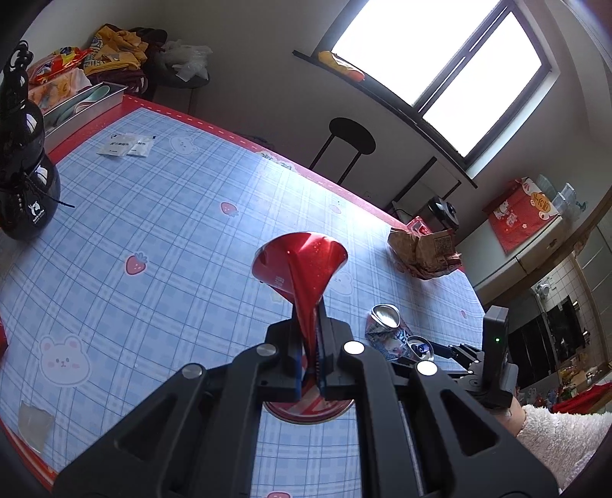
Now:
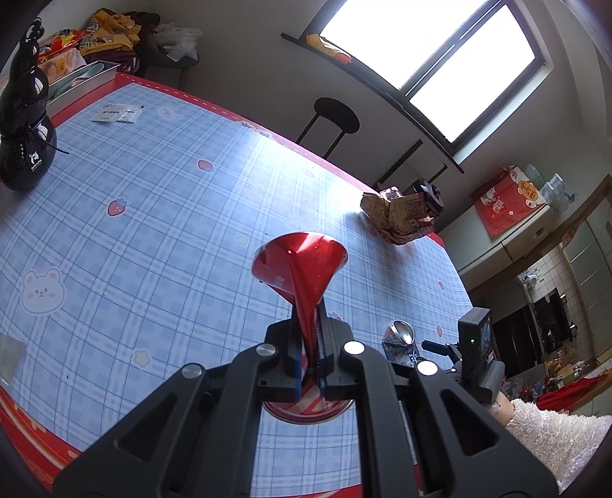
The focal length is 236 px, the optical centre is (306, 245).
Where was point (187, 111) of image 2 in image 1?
[203, 142]
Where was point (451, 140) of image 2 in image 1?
[464, 155]
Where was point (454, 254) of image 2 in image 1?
[470, 271]
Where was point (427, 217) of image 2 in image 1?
[455, 253]
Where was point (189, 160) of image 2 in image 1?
[211, 203]
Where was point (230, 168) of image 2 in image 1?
[256, 211]
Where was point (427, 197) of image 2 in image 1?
[442, 216]
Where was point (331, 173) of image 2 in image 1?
[357, 207]
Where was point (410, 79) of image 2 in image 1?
[423, 94]
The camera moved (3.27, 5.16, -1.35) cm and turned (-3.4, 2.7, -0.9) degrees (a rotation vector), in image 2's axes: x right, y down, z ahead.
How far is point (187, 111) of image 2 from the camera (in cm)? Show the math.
Match in image 1: (203, 142)
Lens distortion: too large to triangulate
Depth by eye ≈ 38.3 cm
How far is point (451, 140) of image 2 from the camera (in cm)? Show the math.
Match in image 1: (464, 155)
Lens distortion: too large to triangulate
Depth by eye ≈ 145.1 cm
